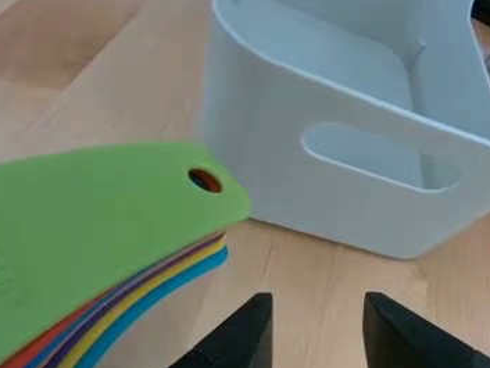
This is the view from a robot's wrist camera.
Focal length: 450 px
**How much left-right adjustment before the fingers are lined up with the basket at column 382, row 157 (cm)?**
right 4.9

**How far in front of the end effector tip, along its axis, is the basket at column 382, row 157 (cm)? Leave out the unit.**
15.1

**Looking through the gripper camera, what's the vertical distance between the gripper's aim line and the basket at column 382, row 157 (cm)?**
up 0.9

